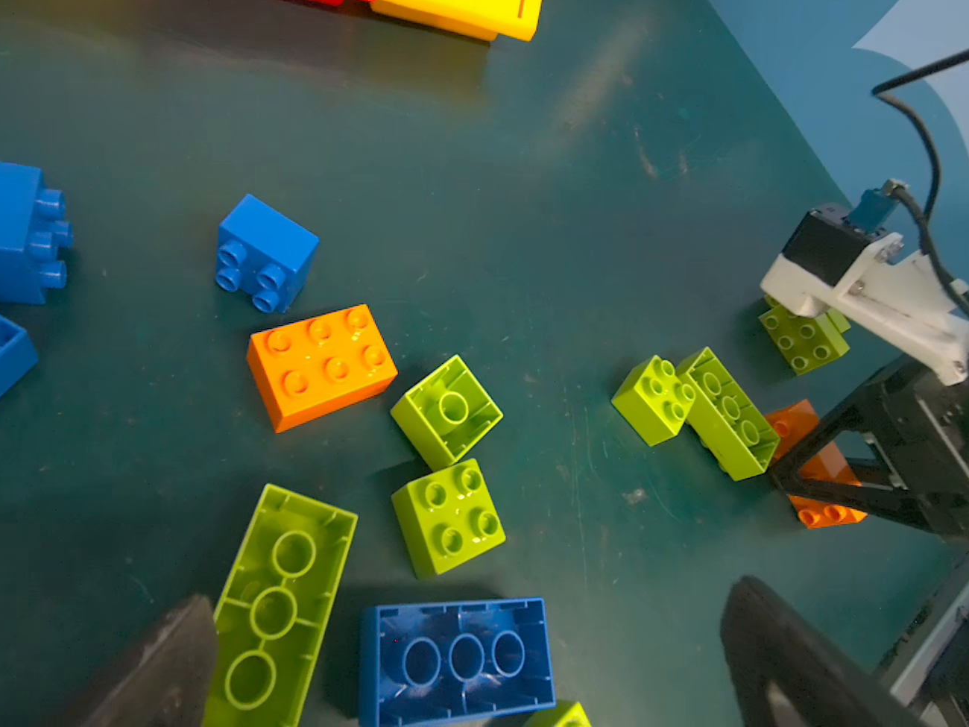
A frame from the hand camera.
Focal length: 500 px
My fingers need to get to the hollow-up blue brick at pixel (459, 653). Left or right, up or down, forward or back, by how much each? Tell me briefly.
Travel 1 mm to the right, 82 mm down and 42 mm forward.

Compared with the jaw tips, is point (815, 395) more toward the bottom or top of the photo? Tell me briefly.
Point (815, 395) is nearer the top of the photo than the jaw tips.

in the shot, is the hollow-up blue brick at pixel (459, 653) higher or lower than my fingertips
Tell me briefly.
In the shot, the hollow-up blue brick at pixel (459, 653) appears lower than the fingertips.

